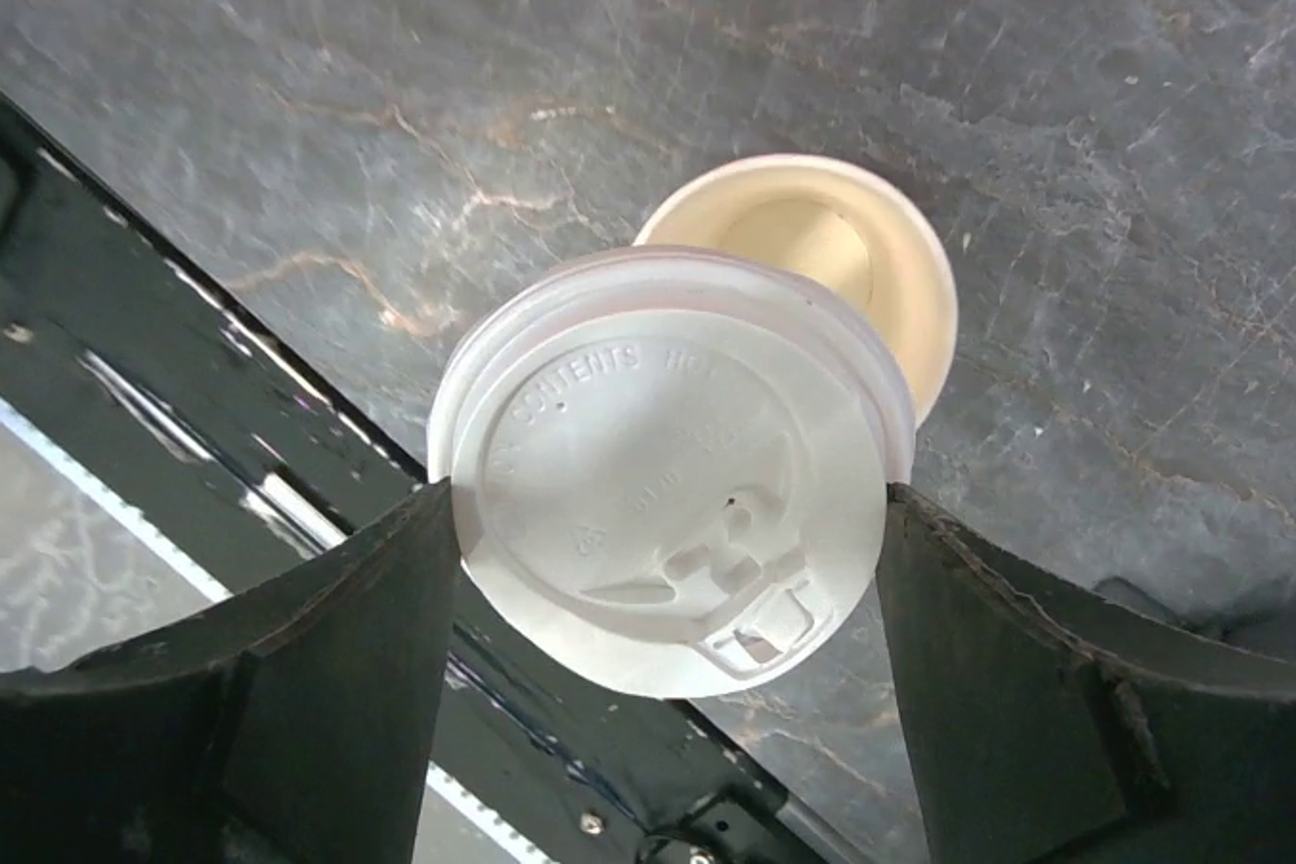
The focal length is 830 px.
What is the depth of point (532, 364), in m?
0.138
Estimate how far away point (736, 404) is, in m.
0.140
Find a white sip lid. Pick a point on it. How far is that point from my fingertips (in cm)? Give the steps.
Where the fingertips would meet: pixel (669, 501), depth ≈ 15.0 cm
White sip lid: pixel (673, 413), depth ≈ 14.1 cm
Forward = object depth − fingertip depth = 14.1 − 15.0 = -0.9 cm
Right of the fingertips ≈ 0.1 cm
Down from the fingertips ≈ -1.6 cm
Straight-line distance = √(forward² + right² + down²) = √((-0.9)² + 0.1² + (-1.6)²) = 1.8 cm
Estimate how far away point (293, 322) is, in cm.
35.8
